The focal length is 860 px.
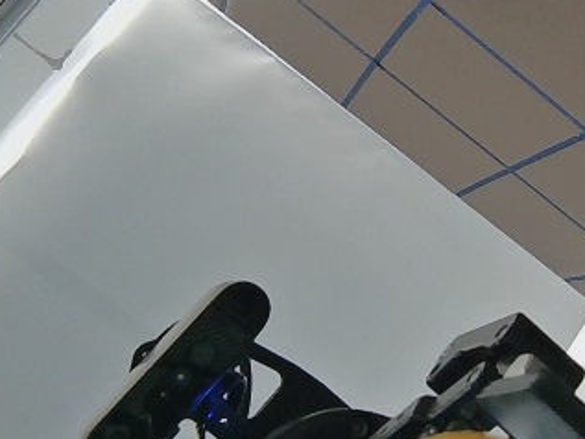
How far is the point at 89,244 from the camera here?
7.898 ft

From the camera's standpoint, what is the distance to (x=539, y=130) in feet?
3.38

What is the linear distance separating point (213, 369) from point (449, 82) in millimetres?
824

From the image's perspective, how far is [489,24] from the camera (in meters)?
0.90

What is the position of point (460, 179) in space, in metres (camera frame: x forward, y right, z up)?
(1.342, 0.265, 0.063)

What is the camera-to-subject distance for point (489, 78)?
3.287ft

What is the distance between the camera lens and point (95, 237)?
2410 millimetres

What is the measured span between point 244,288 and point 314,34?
0.95 m

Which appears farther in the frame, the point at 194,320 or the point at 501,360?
the point at 194,320

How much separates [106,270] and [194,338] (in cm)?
214.2

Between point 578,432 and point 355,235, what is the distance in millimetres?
2280

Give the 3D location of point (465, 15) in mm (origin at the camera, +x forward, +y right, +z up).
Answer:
(919, 186, 220)

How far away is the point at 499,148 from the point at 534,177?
0.06 meters

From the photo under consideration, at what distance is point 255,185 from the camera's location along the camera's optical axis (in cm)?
246.2

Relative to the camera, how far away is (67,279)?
7.855ft

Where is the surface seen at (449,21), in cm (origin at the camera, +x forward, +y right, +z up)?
(95.2, 17.4, 22.1)

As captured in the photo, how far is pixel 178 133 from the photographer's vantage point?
96.55 inches

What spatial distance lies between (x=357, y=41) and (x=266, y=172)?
132.3 centimetres

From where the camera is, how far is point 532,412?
0.698 feet
